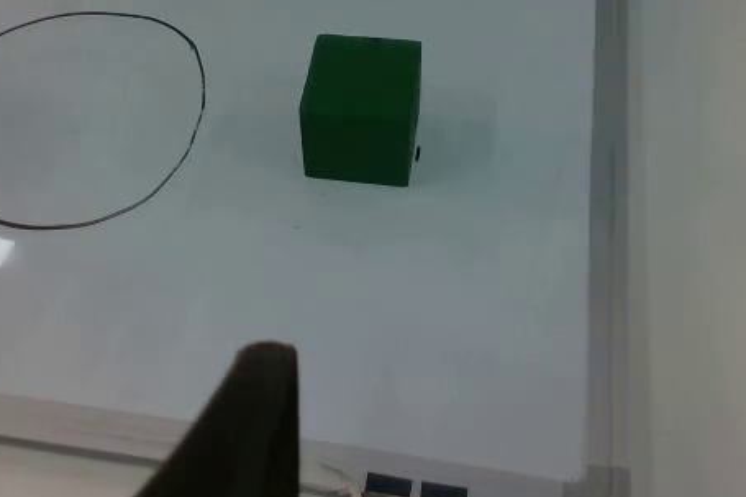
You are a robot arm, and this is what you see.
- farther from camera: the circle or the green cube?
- the circle
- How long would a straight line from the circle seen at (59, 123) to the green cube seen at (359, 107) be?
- 16.7 cm
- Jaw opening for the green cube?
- 5.0 cm
